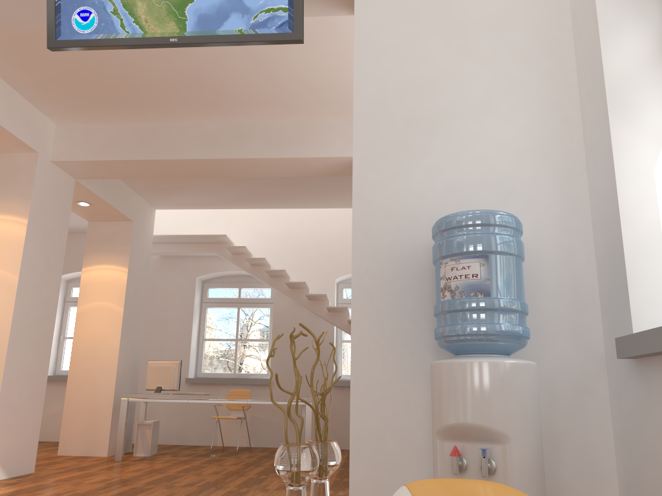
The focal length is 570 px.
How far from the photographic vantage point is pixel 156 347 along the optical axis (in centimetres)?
919

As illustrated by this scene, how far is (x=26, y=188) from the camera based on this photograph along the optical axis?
5.47 meters

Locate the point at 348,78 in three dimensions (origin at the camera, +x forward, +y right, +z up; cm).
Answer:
(490, 15, 145)

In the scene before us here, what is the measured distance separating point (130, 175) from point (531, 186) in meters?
4.59

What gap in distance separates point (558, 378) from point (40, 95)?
5.01m

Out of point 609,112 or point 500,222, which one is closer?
point 500,222

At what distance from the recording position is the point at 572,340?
100 inches

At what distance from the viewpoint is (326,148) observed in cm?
555

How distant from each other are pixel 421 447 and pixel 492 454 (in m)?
0.48

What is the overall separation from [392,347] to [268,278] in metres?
6.17

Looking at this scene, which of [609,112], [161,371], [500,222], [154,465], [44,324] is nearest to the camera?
[500,222]

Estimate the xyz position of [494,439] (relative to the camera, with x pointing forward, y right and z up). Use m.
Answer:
(2.06, 0.59, -0.69)

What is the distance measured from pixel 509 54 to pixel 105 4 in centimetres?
215

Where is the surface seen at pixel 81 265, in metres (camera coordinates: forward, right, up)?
(9.66, -4.21, -0.29)

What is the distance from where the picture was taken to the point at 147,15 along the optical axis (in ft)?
10.0

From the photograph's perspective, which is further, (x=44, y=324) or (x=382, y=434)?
(x=44, y=324)

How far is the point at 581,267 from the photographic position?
2.63 meters

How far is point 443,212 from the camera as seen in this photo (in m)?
2.75

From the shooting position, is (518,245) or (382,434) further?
(382,434)

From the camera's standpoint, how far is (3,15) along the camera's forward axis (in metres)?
3.54

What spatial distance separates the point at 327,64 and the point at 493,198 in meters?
2.46

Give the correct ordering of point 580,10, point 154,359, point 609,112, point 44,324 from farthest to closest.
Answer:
point 154,359, point 44,324, point 580,10, point 609,112

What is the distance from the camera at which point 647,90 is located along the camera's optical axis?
98.3 inches
